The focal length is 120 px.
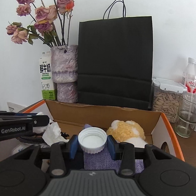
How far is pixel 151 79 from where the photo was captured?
316 mm

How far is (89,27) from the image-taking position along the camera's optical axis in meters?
0.355

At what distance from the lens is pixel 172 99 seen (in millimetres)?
308

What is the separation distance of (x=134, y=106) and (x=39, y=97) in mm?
621

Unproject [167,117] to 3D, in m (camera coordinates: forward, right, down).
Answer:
(0.335, 0.230, 0.058)

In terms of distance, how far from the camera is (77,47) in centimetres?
42.4

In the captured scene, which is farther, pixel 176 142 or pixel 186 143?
pixel 186 143

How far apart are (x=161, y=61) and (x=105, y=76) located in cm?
23.1

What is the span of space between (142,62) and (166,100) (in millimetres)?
138

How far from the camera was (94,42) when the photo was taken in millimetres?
363

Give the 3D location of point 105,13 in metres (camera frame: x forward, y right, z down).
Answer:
(0.399, 0.036, -0.358)

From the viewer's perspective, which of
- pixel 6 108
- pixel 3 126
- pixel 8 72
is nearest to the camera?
pixel 3 126

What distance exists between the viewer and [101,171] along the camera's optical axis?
0.173 ft

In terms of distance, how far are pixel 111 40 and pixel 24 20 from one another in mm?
708

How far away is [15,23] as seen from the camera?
369 mm

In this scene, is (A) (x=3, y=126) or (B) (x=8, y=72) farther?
(B) (x=8, y=72)

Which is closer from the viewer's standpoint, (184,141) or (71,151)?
(71,151)

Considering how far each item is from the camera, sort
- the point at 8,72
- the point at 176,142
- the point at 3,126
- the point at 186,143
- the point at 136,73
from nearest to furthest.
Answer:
the point at 3,126
the point at 176,142
the point at 186,143
the point at 136,73
the point at 8,72

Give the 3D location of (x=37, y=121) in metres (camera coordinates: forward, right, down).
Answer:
(0.150, -0.087, 0.032)

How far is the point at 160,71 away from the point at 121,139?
0.346 m

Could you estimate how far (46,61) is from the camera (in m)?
0.479

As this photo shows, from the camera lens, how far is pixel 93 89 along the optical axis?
0.410m

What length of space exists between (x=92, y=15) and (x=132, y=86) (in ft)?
1.171
